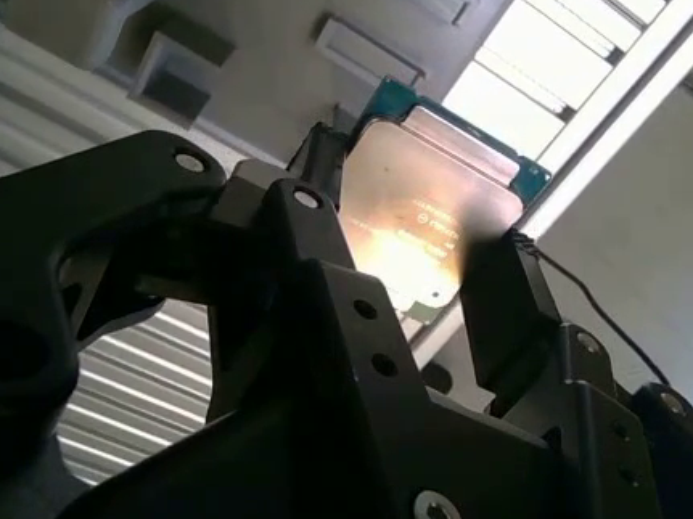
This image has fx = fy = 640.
Operator: What's the spatial distance between the spot at (x=690, y=453) and the spot at (x=349, y=187)? I need it in inches.
Robot: 3.3
Operator: Estimate the true distance between the spot at (x=203, y=339) and the spot at (x=119, y=126). I need it in inches.
Robot: 6.3
Operator: Could you figure out which of the spot at (x=690, y=453) and the spot at (x=409, y=232) is farther away?
Robot: spot at (x=409, y=232)
Operator: Find the distance between the spot at (x=203, y=339) and the camera. I need it in inches.
Robot: 17.9
Operator: Range to the spot at (x=119, y=126)? I need it in inches.
Robot: 14.4
Operator: what's the real distance the spot at (x=108, y=129) to the spot at (x=409, y=232)
I need it in inches.
Robot: 10.8
Operator: What margin of depth does the spot at (x=108, y=129) have over the spot at (x=349, y=187)? I need it in inches.
Robot: 9.0
